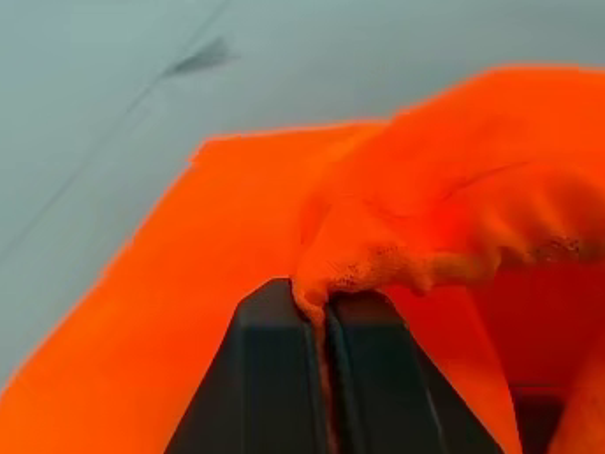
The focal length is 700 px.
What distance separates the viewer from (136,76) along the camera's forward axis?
0.911 ft

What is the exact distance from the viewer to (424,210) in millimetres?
86

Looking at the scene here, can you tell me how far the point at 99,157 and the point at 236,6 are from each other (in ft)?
0.269

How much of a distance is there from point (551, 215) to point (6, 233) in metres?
0.221

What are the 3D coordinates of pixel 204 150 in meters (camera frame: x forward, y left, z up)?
(0.229, 0.032, 0.025)

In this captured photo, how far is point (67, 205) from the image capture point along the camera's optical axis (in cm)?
24.6

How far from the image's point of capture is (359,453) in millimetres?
61

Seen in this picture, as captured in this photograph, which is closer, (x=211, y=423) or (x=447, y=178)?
(x=211, y=423)

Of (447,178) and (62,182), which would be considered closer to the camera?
(447,178)

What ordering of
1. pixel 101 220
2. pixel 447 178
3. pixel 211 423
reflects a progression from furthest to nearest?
pixel 101 220 > pixel 447 178 > pixel 211 423

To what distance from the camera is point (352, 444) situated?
0.204ft

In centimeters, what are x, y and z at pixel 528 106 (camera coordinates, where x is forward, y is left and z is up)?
(9.5, -3.0, 1.6)

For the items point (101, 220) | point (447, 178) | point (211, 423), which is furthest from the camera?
point (101, 220)

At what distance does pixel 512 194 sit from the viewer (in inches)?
3.20

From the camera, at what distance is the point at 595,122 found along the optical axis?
0.089 metres

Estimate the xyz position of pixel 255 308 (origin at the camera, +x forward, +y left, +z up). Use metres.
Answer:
(0.078, 0.005, -0.009)

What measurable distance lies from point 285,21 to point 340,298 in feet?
0.638

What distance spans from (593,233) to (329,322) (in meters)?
0.030

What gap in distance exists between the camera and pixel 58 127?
0.918 ft

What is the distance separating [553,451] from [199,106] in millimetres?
177

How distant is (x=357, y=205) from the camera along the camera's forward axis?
0.089 meters

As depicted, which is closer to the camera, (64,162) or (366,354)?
(366,354)
